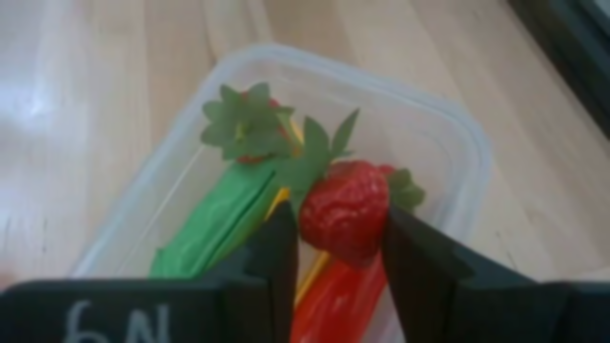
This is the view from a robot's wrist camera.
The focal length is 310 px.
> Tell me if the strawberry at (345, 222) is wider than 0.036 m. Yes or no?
no
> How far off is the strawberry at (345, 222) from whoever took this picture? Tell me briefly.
Roughly 0.087 m.
